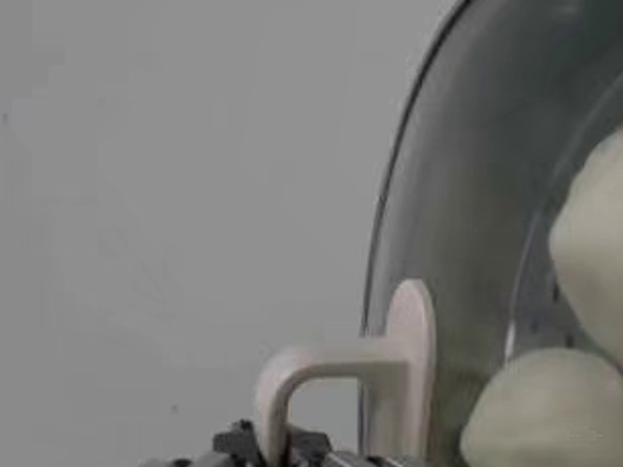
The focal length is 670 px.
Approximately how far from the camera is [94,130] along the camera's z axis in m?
0.508

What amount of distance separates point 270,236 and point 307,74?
0.427 ft

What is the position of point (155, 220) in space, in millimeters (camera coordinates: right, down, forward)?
(-124, -10, 516)

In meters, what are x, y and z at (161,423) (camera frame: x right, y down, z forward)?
(-0.121, 0.152, 0.517)

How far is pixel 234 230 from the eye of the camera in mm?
527

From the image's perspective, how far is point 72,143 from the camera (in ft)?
1.658

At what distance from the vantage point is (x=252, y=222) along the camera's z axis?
52.9 cm

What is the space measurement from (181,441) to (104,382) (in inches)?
3.09

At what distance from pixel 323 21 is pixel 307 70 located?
0.040 meters

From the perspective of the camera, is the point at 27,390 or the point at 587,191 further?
the point at 27,390

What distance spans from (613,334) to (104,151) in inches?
16.11

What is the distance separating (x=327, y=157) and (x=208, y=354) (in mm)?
183

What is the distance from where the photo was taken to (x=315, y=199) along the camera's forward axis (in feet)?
1.765

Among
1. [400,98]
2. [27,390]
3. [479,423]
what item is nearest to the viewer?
[479,423]

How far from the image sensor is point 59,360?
50.4 cm

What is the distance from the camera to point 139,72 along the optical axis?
51.4cm

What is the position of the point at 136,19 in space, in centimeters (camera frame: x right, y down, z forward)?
(-13.6, -16.5, 51.3)

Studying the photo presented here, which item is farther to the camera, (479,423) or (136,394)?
(136,394)

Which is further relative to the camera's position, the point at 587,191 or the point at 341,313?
the point at 341,313

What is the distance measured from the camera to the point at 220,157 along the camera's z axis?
1.722 ft

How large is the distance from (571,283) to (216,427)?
0.385 meters

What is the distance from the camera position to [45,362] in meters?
0.502

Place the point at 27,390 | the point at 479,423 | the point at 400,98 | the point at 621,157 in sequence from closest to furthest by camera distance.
the point at 621,157, the point at 479,423, the point at 27,390, the point at 400,98
